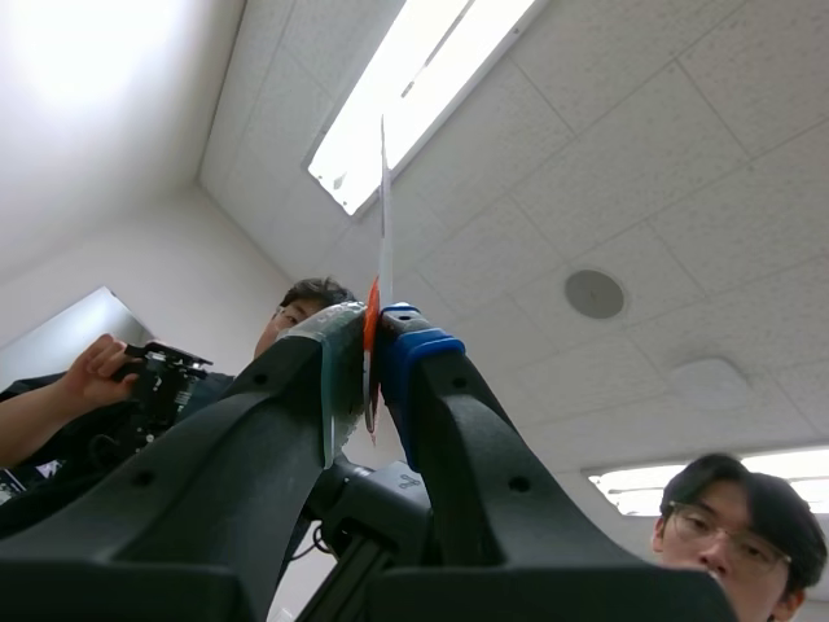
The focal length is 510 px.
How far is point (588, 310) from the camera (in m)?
1.683
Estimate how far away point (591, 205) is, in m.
1.432
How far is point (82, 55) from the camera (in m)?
1.335
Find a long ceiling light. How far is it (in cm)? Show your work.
Location: (442, 44)
Endpoints: (378, 46), (451, 111)
Size in the image = √((451 - 378)² + (111 - 46)²) = 98 px
True size ≈ 28.0 cm
Distance = focal length · true size / size in the image = 510 · 28.0 / 98 = 145.7 cm
